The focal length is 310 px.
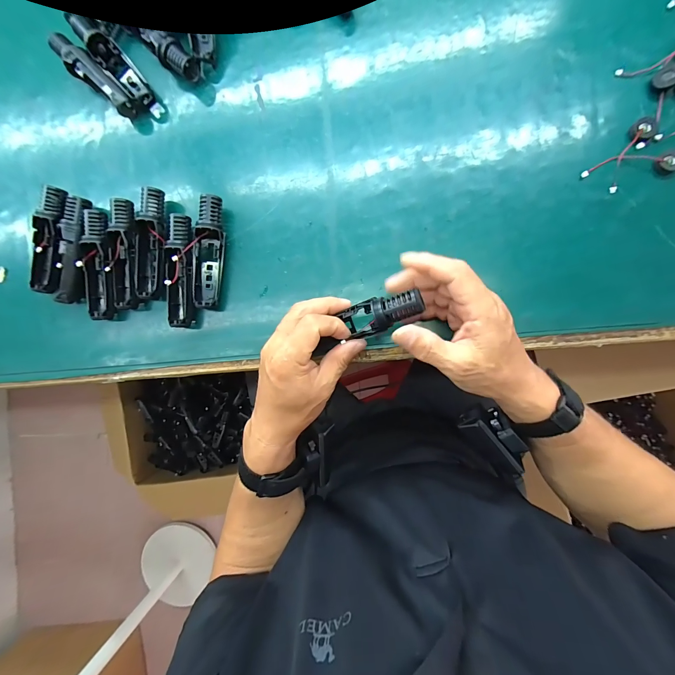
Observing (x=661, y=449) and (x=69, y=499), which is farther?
(x=69, y=499)

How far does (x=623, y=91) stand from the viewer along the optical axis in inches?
12.20

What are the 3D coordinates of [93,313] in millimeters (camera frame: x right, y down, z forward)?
(-279, -28, 358)

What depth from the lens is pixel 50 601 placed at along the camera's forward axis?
1301 millimetres

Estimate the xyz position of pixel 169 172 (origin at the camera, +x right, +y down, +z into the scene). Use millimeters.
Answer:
(-199, -195, 370)

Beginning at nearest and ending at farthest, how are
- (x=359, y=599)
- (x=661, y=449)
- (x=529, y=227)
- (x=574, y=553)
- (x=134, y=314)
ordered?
(x=359, y=599), (x=574, y=553), (x=529, y=227), (x=134, y=314), (x=661, y=449)

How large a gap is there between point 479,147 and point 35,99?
1.788 ft

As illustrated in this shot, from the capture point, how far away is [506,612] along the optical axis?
0.188 meters

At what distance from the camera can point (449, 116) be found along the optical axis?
13.15 inches

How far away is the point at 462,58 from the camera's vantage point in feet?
1.086

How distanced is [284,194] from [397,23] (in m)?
0.221

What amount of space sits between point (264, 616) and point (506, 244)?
0.390m

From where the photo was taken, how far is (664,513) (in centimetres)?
26.1

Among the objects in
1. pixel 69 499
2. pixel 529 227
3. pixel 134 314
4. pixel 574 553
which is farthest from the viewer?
pixel 69 499

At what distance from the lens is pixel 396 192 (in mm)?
338

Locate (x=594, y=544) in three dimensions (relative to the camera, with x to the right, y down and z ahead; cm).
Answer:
(20.8, 16.7, 25.2)

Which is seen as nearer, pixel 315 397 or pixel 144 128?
pixel 315 397

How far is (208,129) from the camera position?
370mm

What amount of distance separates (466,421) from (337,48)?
427 mm

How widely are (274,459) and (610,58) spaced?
0.515m

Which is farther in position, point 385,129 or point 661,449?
point 661,449

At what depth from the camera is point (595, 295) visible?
0.315m

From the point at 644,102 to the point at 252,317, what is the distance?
1.485 ft
